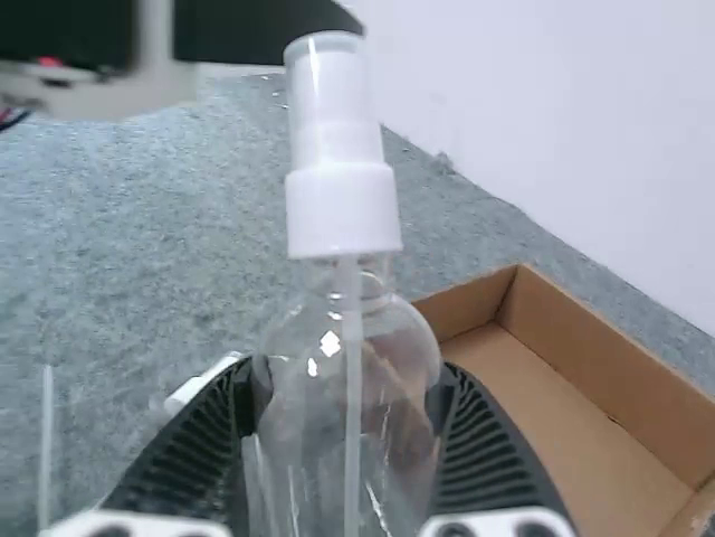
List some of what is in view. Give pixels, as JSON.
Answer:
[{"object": "clear bottle", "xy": [340, 382]}]

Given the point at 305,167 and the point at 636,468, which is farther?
the point at 636,468

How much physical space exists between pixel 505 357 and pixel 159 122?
0.405 m

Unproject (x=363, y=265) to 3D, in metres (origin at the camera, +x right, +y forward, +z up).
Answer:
(-0.001, 0.098, 0.001)

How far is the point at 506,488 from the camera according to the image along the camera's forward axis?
8.4 cm

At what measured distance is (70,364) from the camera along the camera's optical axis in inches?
10.27

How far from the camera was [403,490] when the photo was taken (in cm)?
10.6

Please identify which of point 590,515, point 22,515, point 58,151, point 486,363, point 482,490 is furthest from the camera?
point 58,151

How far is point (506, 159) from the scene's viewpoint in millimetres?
544

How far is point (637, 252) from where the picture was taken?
0.466 m

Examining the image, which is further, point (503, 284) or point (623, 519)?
point (503, 284)

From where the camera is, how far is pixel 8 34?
84 mm

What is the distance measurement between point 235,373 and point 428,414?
44mm

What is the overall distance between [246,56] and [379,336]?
0.223 feet

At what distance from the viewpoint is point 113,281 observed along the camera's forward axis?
31.4 centimetres

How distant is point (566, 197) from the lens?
504mm

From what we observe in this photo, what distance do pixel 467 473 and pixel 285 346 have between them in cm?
4.3

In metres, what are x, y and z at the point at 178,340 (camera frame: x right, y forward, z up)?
(-0.109, 0.290, -0.041)
